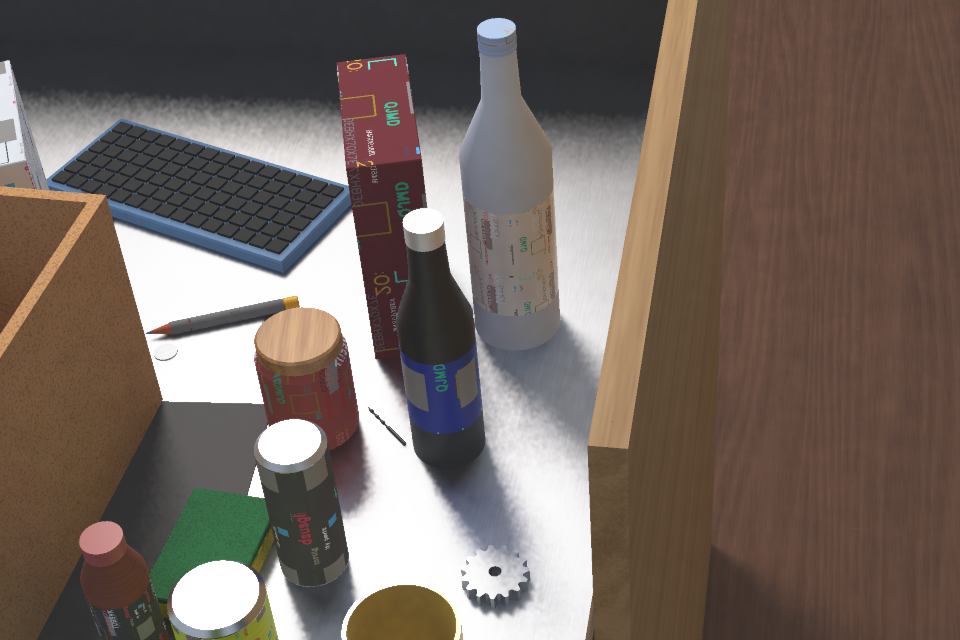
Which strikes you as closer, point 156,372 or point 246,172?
point 156,372

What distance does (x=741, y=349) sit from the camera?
2550 mm

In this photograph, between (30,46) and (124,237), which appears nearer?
(124,237)

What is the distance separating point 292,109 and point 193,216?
217 mm

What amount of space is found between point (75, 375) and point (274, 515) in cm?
19.2

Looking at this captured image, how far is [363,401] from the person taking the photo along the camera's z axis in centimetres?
136.4

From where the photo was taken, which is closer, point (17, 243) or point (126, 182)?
point (17, 243)

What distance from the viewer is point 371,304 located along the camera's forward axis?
1360 mm

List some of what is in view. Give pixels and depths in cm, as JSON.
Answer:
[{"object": "coin", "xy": [165, 352], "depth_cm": 142.6}, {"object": "bottle", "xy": [118, 586], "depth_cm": 110.7}]

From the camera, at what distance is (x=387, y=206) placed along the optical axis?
1.295m

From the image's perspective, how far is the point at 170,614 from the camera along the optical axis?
3.452ft

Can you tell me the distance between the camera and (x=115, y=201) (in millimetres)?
1583

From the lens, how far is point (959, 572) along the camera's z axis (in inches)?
86.03

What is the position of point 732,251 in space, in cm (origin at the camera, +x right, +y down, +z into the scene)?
(43.2, -11.7, 273.5)

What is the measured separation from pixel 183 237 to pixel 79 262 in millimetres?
345

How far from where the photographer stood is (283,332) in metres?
1.279

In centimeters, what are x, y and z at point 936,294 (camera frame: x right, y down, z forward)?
(74.6, -4.2, 261.6)

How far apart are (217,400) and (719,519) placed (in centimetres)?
109.3
